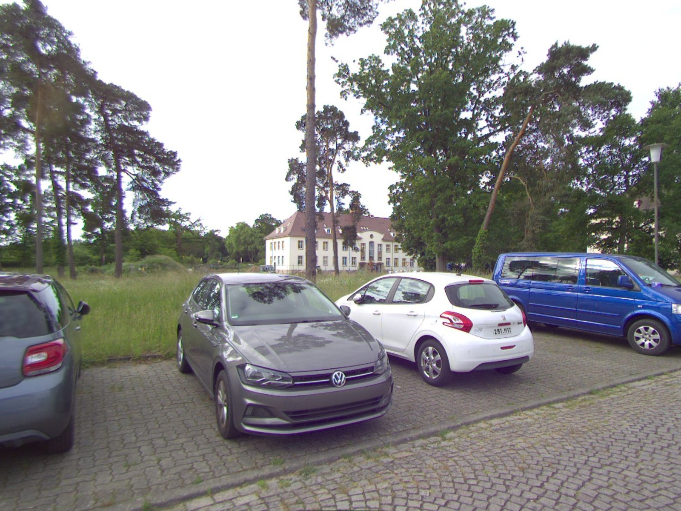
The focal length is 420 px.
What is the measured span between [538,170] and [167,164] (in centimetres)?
3563

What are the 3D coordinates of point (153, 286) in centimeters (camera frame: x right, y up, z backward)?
(-520, -84, -1170)

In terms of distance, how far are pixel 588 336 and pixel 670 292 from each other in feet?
7.17

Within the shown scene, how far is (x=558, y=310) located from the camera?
957 centimetres

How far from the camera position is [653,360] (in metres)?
7.25

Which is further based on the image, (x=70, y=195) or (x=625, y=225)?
(x=70, y=195)

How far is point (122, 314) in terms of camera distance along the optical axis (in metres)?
9.43

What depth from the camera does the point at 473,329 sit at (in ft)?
17.9

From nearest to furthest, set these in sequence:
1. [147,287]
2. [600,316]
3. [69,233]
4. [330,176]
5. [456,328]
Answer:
[456,328]
[600,316]
[147,287]
[69,233]
[330,176]

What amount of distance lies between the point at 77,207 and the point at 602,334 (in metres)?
53.5

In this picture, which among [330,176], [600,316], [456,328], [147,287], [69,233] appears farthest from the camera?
[330,176]

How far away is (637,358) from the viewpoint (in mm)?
7407

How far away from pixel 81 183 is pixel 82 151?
6.86 metres

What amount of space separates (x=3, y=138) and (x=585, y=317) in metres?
42.8

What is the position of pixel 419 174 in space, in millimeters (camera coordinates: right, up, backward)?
(7126, 7069, -37958)

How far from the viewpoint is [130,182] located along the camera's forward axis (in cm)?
4547

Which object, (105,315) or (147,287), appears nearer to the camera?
(105,315)

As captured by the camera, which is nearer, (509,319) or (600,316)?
(509,319)

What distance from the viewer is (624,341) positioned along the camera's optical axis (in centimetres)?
896

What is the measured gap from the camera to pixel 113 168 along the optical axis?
40567 mm

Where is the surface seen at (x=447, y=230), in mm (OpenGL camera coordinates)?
(11806, 2638, -46279)

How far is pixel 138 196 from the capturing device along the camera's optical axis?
45.2 m

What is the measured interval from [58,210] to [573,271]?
4904cm
